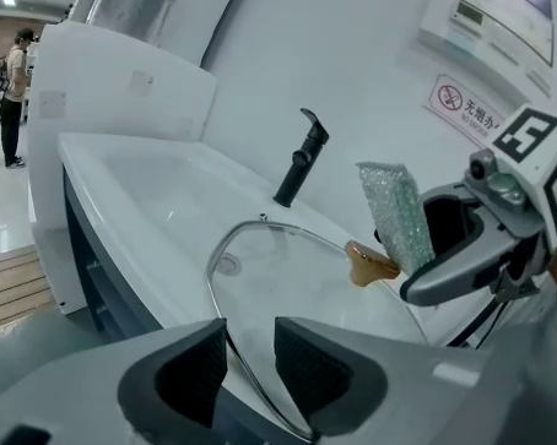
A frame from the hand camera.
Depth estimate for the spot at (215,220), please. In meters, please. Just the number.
0.406
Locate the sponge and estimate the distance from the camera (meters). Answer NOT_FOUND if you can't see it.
(396,215), 0.129 m
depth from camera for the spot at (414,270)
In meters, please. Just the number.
0.129
